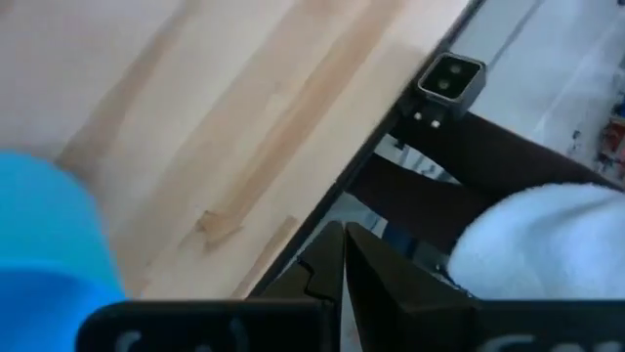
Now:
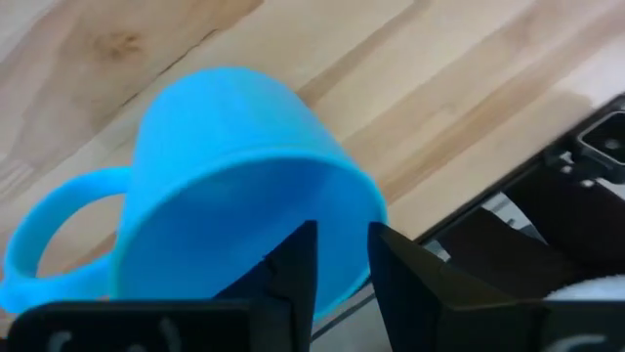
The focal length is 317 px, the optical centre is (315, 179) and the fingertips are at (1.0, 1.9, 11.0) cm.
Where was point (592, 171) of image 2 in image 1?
[436, 112]
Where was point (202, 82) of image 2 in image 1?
out of view
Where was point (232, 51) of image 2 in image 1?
out of view
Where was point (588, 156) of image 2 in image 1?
[430, 100]
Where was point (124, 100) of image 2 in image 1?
out of view
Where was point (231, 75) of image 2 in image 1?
out of view
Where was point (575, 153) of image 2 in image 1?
[421, 99]
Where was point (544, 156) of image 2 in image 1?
[399, 108]
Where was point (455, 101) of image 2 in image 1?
[285, 78]
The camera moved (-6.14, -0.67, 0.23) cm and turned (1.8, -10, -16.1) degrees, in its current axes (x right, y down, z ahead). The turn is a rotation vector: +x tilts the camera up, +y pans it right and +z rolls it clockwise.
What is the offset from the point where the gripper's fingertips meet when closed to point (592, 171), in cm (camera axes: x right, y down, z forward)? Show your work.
Same point in image 1: (436, 112)
Lens distortion: small
Without the rotation = (436, 112) rotated by (-1.8, 10, 16.1) degrees = (517, 164)
Parallax in x = 517 - 592 = -75 px
Pixels from centre = 517 - 315 = 202 px
Depth = (focal length · move right - pixels from centre · move ahead) / parallax = (317 · (-6.14) - 202 · 0.23) / (-75) = (-1946.38 - 46.46) / (-75) = -1992.84 / (-75) = 26.6 cm
Right of the camera ≈ 23.6 cm
Down from the camera ≈ -0.7 cm
From the fingertips = (right, down, depth) - fingertips = (23.6, -0.7, 26.6) - (1.0, 1.9, 11.0) = (22.6, -2.6, 15.6) cm
Between the fingers? no
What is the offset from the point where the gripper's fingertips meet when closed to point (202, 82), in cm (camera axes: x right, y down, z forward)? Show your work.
Same point in image 1: out of view, so can't triangulate
Estimated depth ≈ 13.5 cm
Right of the camera = (x - centre x) · depth / focal length = (202 - 315) · 13.5 / 317 = -4.8 cm
Down from the camera = (y - centre y) · depth / focal length = (82 - 179) · 13.5 / 317 = -4.1 cm
From the fingertips = (right, down, depth) - fingertips = (-4.8, -4.1, 13.5) - (1.0, 1.9, 11.0) = (-5.8, -6.0, 2.5) cm
Between the fingers? no
